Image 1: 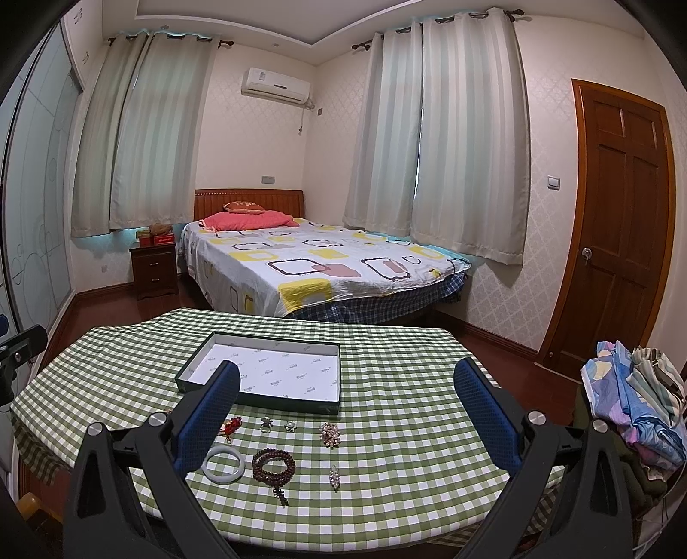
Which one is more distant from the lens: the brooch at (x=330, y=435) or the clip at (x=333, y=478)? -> The brooch is deeper.
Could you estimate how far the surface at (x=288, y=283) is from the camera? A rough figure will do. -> The surface at (x=288, y=283) sits about 91 centimeters away.
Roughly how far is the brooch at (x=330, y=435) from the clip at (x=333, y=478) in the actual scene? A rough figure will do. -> ~9 centimeters
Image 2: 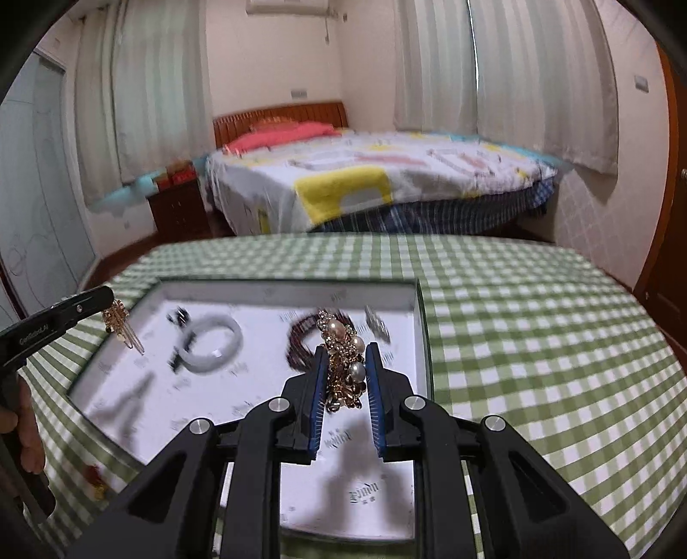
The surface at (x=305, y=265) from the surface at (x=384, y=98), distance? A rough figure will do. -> 227 centimeters or so.
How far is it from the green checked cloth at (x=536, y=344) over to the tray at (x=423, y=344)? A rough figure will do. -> Straight line: 13 centimeters.
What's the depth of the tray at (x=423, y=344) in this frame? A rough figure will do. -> It's about 19 centimeters away.
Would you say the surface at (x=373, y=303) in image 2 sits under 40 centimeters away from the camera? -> yes
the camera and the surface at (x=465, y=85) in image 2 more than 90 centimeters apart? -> yes
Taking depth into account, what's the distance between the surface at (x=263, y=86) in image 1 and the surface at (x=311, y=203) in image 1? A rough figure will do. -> Close to 159 centimeters.
